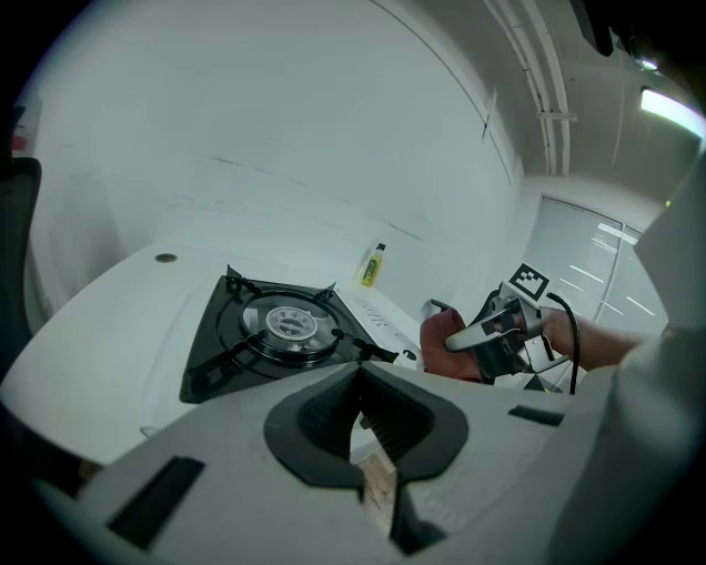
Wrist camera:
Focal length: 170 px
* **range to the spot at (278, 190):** 50.5 cm.
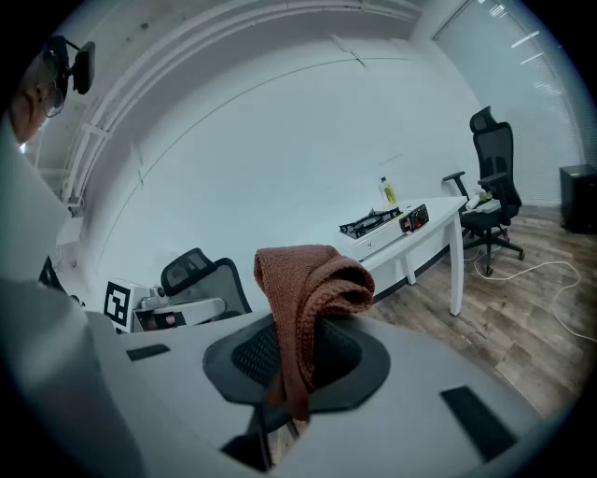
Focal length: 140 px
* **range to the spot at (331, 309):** 7.9 cm.
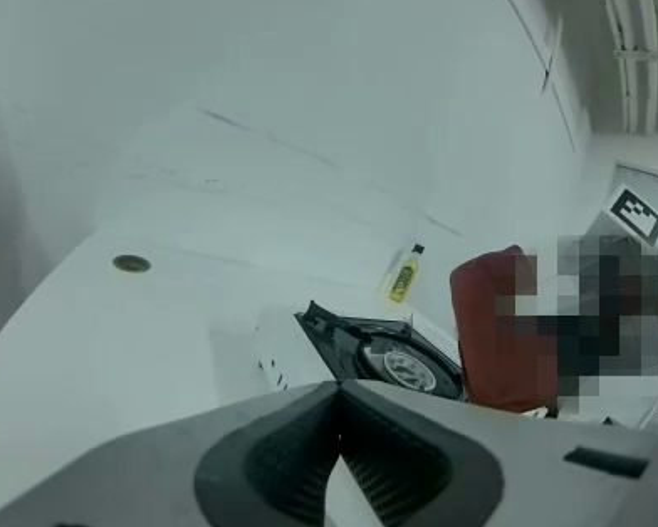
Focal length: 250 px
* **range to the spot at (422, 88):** 65.0 cm.
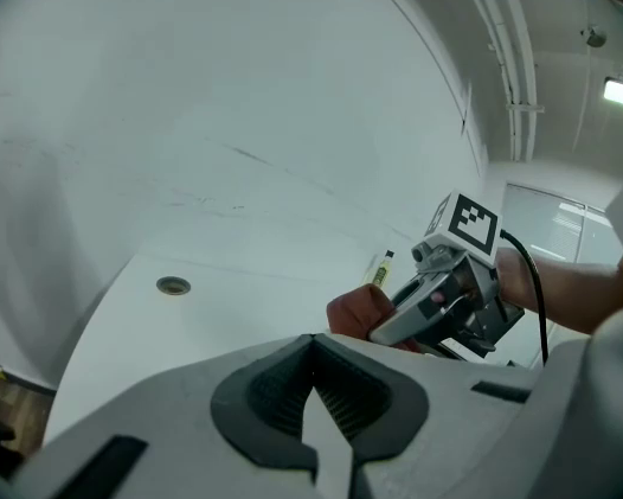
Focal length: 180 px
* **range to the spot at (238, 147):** 38.0 cm.
